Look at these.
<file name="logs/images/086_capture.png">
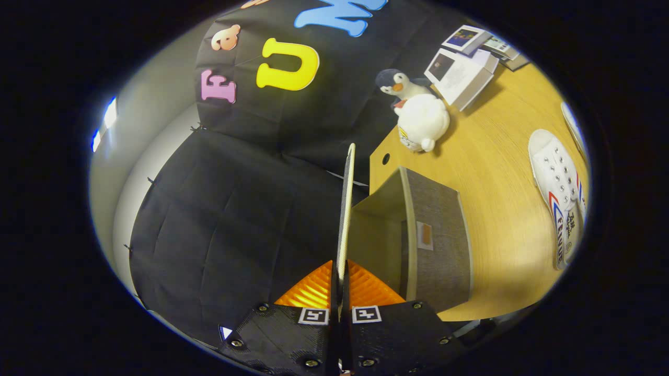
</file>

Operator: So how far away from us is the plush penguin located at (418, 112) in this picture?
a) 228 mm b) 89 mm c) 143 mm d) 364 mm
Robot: d) 364 mm
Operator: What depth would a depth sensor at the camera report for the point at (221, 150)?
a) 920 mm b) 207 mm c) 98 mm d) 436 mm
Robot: a) 920 mm
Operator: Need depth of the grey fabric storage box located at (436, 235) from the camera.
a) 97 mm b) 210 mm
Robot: b) 210 mm
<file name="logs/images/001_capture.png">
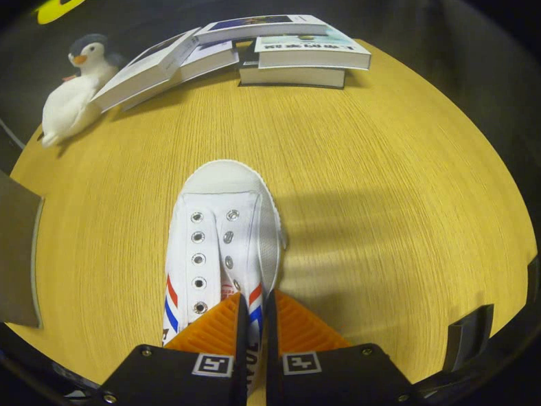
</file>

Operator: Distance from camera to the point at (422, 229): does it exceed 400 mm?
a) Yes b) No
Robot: b) No
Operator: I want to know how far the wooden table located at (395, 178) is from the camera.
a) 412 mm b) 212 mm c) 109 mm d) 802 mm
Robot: b) 212 mm
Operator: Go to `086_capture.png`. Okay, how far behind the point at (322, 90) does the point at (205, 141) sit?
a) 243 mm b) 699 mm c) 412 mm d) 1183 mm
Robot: a) 243 mm
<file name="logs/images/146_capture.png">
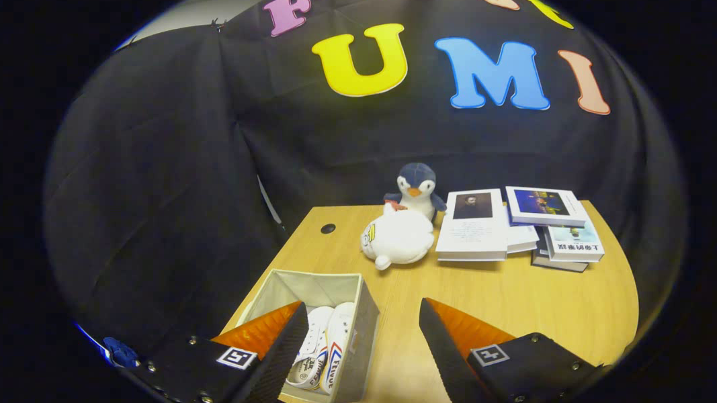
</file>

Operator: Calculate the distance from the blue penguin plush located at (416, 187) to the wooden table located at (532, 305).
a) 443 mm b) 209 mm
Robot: a) 443 mm
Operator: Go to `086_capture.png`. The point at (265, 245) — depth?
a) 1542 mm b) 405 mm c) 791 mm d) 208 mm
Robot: c) 791 mm
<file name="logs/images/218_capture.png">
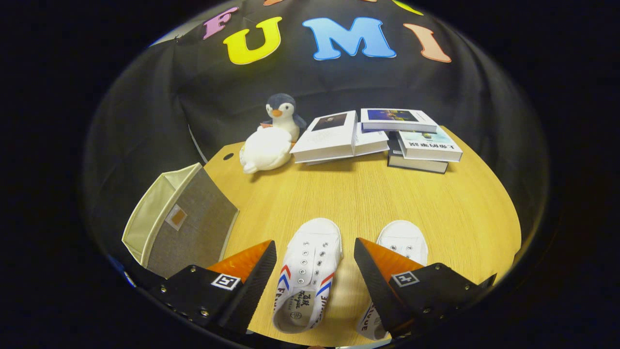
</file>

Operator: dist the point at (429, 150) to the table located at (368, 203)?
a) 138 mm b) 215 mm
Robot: b) 215 mm
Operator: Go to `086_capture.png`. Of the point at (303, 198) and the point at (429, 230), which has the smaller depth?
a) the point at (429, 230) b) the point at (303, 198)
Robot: a) the point at (429, 230)
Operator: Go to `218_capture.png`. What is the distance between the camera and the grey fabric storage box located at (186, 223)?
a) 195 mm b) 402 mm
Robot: a) 195 mm
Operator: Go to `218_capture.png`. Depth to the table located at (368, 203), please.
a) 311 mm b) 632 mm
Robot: a) 311 mm
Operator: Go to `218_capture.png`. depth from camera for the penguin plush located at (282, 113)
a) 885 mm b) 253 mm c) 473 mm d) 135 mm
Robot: c) 473 mm
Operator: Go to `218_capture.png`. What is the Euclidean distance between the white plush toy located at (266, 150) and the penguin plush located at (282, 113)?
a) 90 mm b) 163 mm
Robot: b) 163 mm
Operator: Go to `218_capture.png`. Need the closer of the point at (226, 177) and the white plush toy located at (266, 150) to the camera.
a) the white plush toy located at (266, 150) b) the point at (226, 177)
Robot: a) the white plush toy located at (266, 150)
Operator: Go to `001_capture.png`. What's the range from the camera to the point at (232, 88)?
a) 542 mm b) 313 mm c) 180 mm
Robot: b) 313 mm
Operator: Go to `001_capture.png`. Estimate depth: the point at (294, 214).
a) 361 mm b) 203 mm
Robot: b) 203 mm
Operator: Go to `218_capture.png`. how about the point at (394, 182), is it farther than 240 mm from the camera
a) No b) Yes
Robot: b) Yes
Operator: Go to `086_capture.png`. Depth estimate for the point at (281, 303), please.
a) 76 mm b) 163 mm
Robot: a) 76 mm
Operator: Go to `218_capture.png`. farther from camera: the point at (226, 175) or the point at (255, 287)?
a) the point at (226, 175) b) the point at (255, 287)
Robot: a) the point at (226, 175)
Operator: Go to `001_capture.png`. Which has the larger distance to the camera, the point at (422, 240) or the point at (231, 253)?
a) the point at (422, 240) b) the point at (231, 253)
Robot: a) the point at (422, 240)
